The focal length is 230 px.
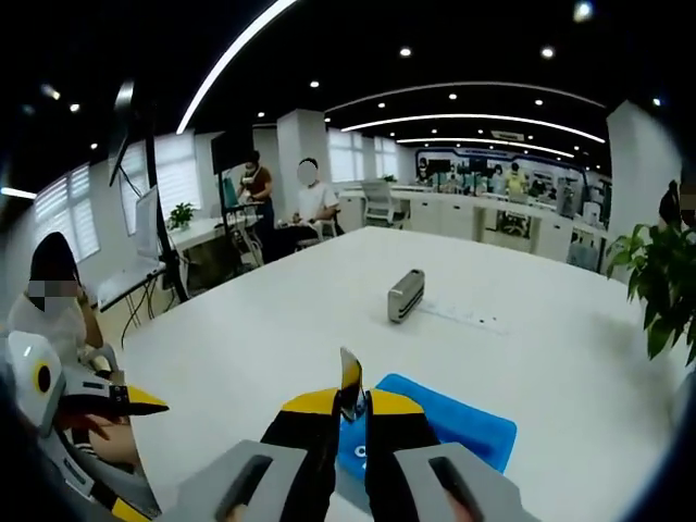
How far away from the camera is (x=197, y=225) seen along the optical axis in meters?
2.267

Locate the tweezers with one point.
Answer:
[348,375]

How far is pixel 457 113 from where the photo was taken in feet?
9.758

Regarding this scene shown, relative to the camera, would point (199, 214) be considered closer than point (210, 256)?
No

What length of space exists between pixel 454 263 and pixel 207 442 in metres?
0.731

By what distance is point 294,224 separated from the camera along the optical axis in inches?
84.52

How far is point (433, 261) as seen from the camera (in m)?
0.684

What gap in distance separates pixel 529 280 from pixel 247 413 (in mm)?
730

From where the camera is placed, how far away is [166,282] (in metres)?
1.537

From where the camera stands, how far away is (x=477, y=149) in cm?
421.5

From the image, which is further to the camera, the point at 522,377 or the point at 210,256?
the point at 210,256

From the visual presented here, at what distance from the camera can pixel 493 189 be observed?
3.660 meters

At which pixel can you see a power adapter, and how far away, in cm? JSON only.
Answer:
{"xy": [405, 297], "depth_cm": 40.7}

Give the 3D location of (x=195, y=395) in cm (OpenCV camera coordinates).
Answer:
(-24.7, 18.9, 26.6)

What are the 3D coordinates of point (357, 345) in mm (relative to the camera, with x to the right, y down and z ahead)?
(10, 117, 377)

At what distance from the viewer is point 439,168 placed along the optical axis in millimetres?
3997

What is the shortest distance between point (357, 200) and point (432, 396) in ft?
9.391

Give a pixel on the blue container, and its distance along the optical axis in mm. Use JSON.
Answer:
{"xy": [462, 427], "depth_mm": 195}

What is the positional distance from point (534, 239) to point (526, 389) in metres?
2.476

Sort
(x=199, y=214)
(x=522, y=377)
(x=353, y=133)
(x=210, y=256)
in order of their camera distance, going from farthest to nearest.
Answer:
(x=353, y=133) > (x=199, y=214) > (x=210, y=256) > (x=522, y=377)
